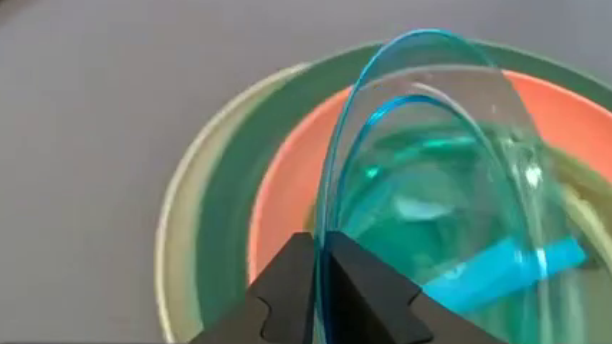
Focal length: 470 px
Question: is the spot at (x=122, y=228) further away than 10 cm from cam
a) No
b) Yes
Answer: b)

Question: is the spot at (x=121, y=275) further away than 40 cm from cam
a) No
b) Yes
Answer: a)

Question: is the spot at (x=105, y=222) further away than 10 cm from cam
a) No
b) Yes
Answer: b)

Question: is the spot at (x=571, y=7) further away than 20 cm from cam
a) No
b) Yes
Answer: b)

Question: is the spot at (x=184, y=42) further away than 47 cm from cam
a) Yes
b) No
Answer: b)

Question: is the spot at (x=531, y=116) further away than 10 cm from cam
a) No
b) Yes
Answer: b)

